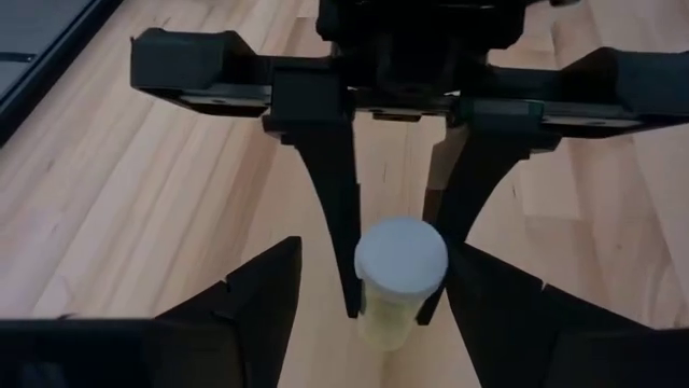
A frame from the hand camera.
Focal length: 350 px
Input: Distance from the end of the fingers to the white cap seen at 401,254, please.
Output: My estimate: 1.1 centimetres.
